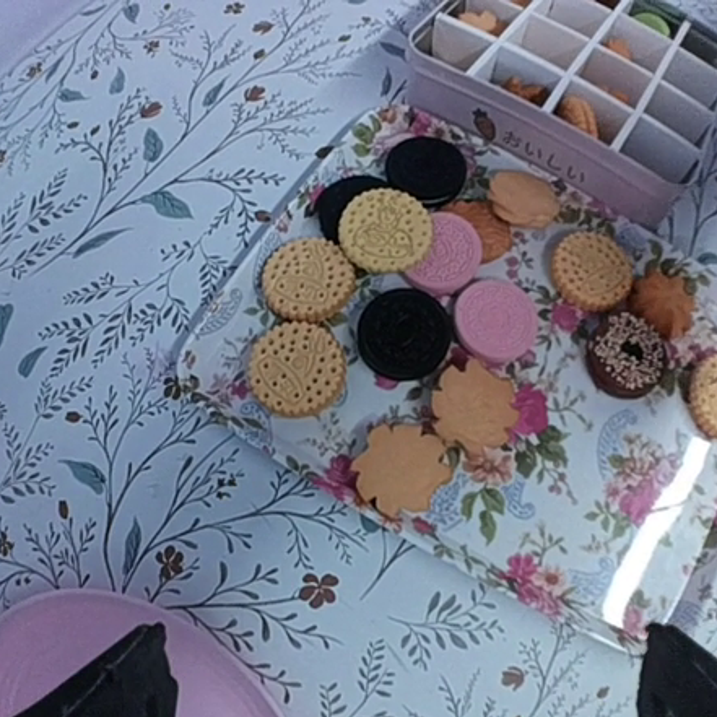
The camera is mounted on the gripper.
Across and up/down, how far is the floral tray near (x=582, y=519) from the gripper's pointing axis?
Right 8.9 centimeters; down 8.6 centimeters
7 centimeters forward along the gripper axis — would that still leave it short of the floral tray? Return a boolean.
True
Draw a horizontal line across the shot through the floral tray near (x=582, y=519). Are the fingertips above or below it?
Below
